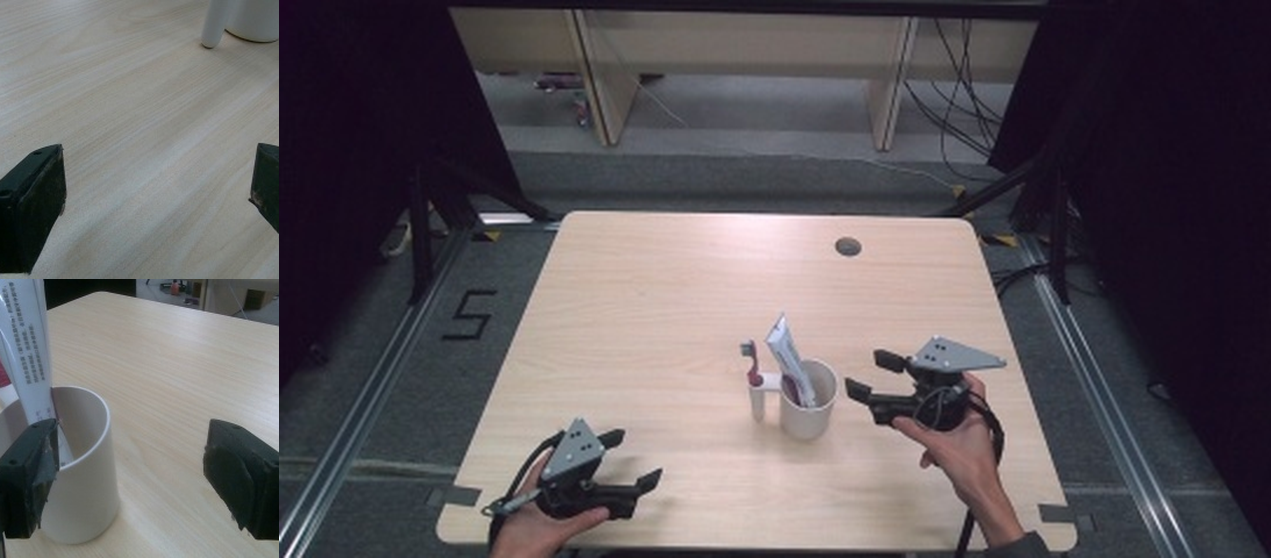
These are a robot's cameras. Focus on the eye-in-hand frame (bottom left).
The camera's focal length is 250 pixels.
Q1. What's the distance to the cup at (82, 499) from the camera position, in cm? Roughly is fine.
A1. ~15 cm

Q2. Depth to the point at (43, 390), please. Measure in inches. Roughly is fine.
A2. ~6 in

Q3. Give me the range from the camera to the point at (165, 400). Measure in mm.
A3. ~313 mm

